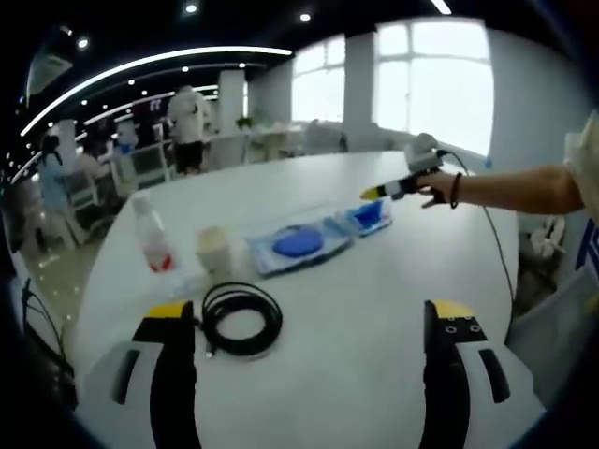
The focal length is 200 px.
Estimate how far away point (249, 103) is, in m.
5.641
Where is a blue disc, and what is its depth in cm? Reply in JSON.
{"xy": [302, 242], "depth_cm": 39.3}
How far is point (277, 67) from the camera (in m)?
4.080
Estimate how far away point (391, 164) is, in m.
1.130
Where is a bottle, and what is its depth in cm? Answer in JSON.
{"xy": [159, 253], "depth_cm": 21.6}
